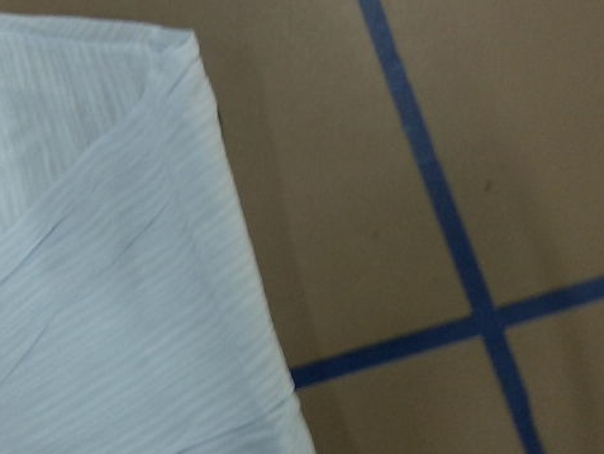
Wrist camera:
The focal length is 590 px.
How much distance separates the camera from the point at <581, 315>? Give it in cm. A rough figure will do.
26 cm.
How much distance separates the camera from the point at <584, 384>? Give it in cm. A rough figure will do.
25 cm.
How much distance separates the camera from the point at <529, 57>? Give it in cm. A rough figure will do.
27 cm.
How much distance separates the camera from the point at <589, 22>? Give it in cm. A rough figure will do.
27 cm.
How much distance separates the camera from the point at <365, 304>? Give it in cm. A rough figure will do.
27 cm.
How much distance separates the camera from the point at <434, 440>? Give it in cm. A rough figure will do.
26 cm.
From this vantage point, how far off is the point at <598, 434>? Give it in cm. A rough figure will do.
25 cm.
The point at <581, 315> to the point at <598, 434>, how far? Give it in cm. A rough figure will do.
5 cm.
